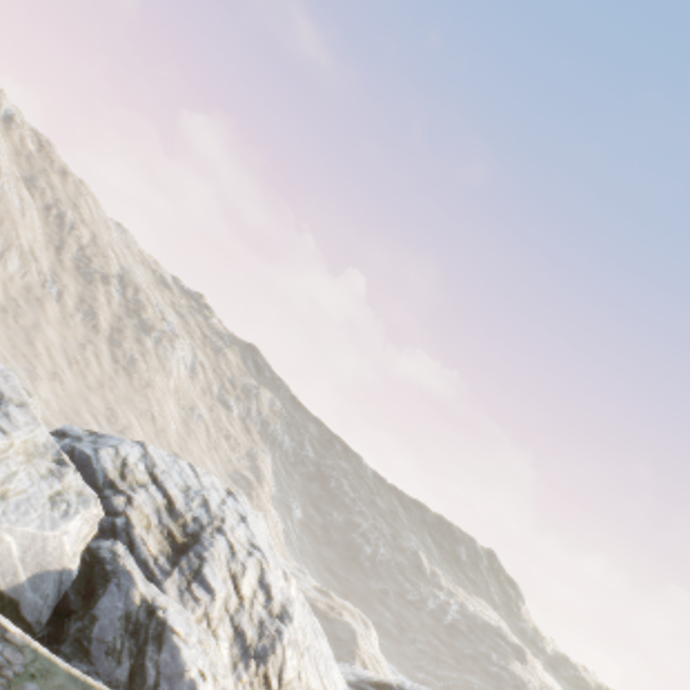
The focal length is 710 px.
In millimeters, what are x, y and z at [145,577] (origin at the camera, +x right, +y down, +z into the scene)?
(-5374, 6476, 19188)

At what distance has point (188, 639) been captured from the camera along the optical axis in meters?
16.7

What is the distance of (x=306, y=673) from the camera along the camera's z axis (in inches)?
1042

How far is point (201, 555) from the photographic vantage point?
21784 mm

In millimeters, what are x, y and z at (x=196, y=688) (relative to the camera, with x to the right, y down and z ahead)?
(-3297, 7844, 15498)

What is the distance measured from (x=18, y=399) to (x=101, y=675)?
728cm

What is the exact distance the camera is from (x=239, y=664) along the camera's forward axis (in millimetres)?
20357

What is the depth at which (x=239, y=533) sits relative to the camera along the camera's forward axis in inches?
1027

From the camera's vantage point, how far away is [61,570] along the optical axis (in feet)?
51.6

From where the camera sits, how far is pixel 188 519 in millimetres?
23441

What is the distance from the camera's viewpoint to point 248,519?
2800 centimetres

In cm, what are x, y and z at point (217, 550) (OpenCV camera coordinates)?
(-407, 682, 2274)

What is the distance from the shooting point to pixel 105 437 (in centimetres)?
2408
